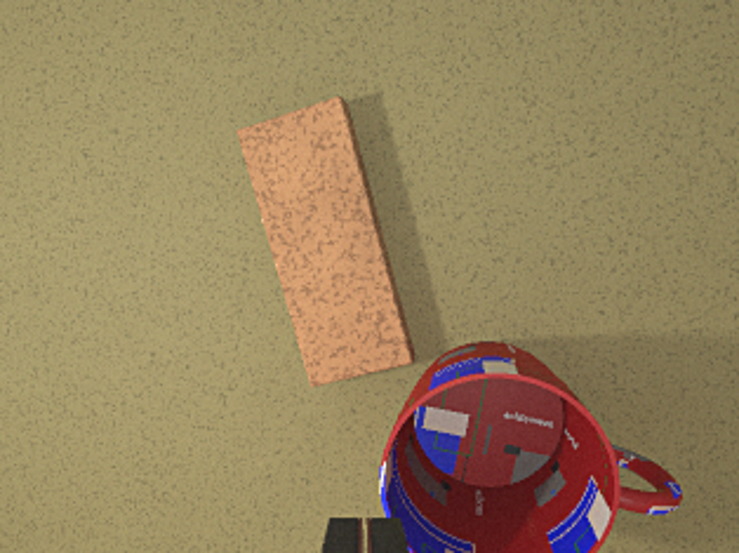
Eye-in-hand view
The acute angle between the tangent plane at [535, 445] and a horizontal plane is 0°.
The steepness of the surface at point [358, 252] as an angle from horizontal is 0°.
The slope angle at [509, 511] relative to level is 86°.
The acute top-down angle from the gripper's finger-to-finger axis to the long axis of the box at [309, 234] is 75°.
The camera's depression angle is 81°.
